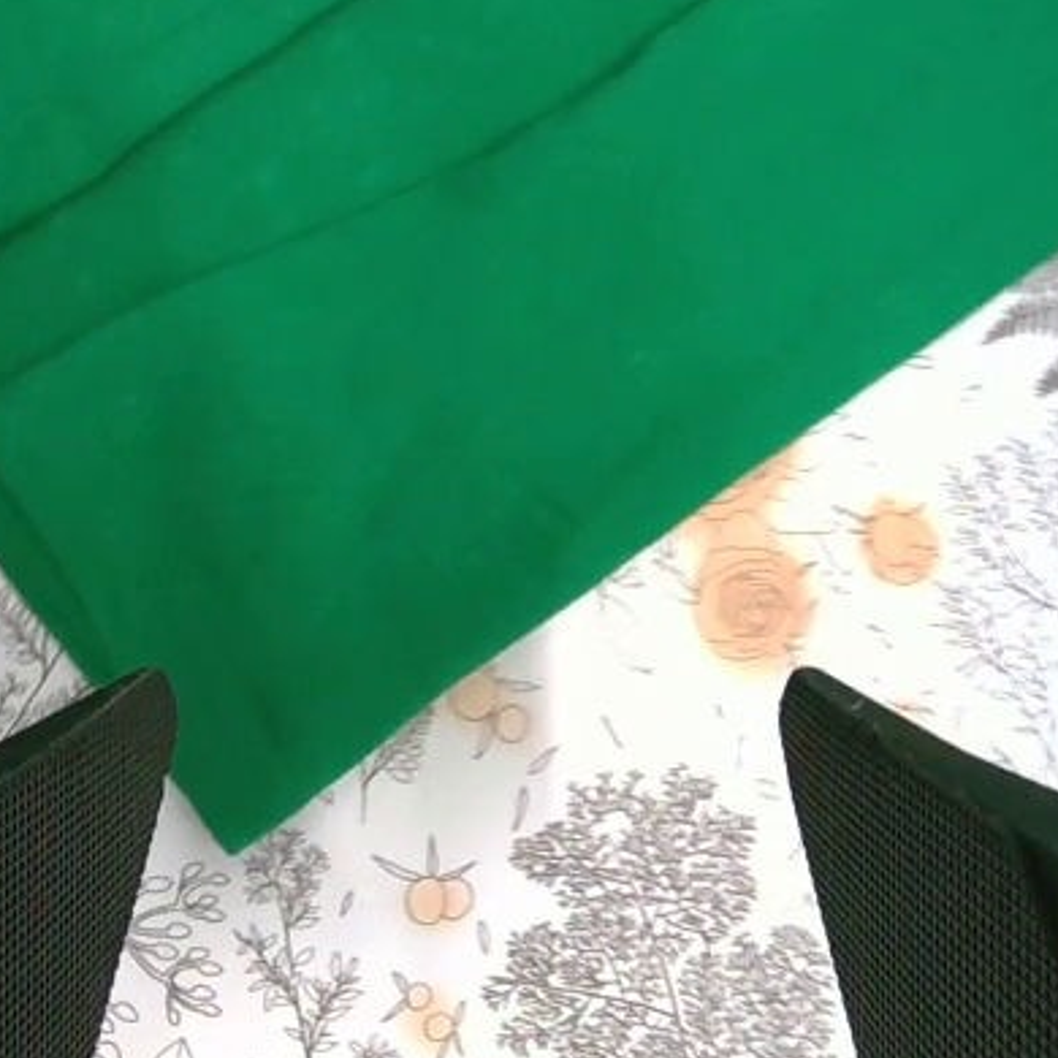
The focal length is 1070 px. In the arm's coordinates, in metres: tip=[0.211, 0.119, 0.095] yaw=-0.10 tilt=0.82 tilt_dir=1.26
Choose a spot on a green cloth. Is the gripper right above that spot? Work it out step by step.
Green cloth: pixel (310, 340)
Where the gripper would land: (399, 620)
Gap right in the picture ≈ -0.018 m
Gap up in the picture ≈ 0.057 m
Picture right, in the arm's axes = (cos(yaw), sin(yaw)) = (cos(-0.10), sin(-0.10)) = (0.995, -0.100)
Picture up, in the arm's axes = (-sin(yaw), cos(yaw)) = (0.100, 0.995)
Move = gap right × picture right + gap up × picture up = -0.018 × (0.995, -0.100) + 0.057 × (0.100, 0.995) = (-0.012, 0.059) m
Target = tip + move = (0.211, 0.119) + (-0.012, 0.059) = (0.199, 0.178) m
Length of the move = √((-0.012)² + 0.059²) = 0.060 m
Lined up (within 0.02 m)? 0.060 ≥ 0.02, so no
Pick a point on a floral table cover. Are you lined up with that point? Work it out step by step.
Floral table cover: pixel (522, 964)
Where the gripper would land: (399, 620)
Gap right in the picture ≈ 0.028 m
Gap up in the picture ≈ -0.082 m
Picture right, in the arm's axes = (cos(yaw), sin(yaw)) = (cos(-0.10), sin(-0.10)) = (0.995, -0.100)
Picture up, in the arm's axes = (-sin(yaw), cos(yaw)) = (0.100, 0.995)
Move = gap right × picture right + gap up × picture up = 0.028 × (0.995, -0.100) + (-0.082) × (0.100, 0.995) = (0.020, -0.084) m
Target = tip + move = (0.211, 0.119) + (0.020, -0.084) = (0.231, 0.035) m
Length of the move = √(0.020² + (-0.084)²) = 0.086 m
Lined up (within 0.02 m)? 0.086 ≥ 0.02, so no
